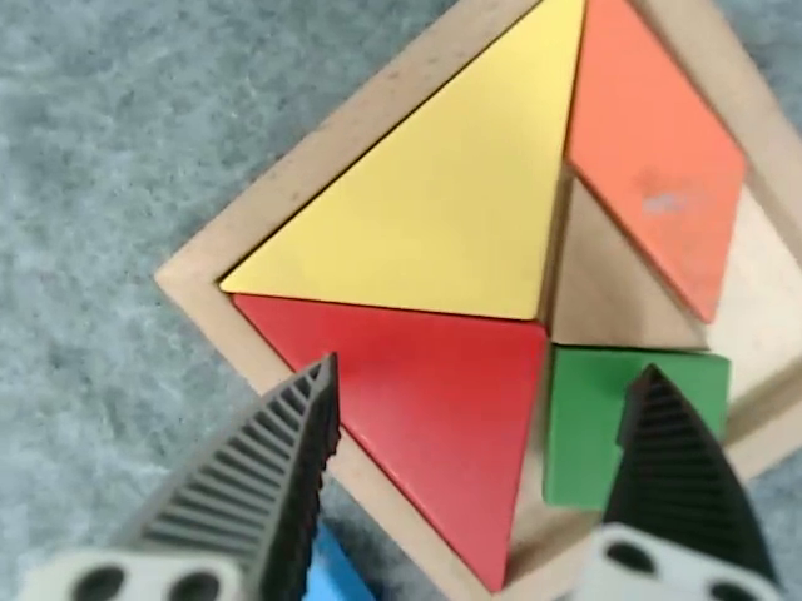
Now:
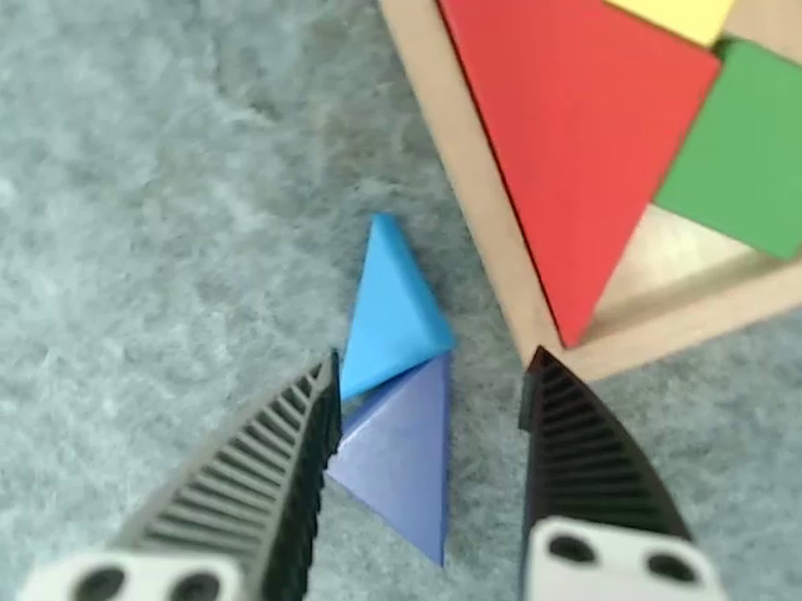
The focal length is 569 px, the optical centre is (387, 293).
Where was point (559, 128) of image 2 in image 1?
[415, 417]
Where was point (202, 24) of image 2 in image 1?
[89, 410]
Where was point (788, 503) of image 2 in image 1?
out of view
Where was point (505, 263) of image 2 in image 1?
[409, 535]
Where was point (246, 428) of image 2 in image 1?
on the gripper
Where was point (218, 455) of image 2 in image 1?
on the gripper
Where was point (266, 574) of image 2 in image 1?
on the gripper
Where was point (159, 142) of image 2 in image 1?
[87, 498]
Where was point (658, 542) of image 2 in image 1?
on the gripper
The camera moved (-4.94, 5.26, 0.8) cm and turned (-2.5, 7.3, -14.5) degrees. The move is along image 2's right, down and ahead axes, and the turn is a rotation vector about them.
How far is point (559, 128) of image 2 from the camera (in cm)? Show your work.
In image 1: (415, 417)
Lens distortion: small
Without the rotation = (415, 417) rotated by (2.5, -7.3, 14.5) degrees = (314, 386)
Parallax in y = 386 - 128 = 258 px
Pixels from centre = 386 - 293 = 93 px
Depth = (focal length * move down - pixels from centre * move ahead) / parallax = (569 * 5.26 - 93 * 0.8) / 258 = (2992.94 - 74.4) / 258 = 2918.54 / 258 = 11.3 cm
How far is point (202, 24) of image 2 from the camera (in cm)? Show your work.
In image 1: (89, 410)
Lens distortion: small
Without the rotation = (89, 410) rotated by (2.5, -7.3, 14.5) degrees = (-27, 299)
Parallax in y = 299 - 24 = 275 px
Pixels from centre = 299 - 293 = 6 px
Depth = (focal length * move down - pixels from centre * move ahead) / parallax = (569 * 5.26 - 6 * 0.8) / 275 = (2992.94 - 4.8) / 275 = 2988.14 / 275 = 10.9 cm
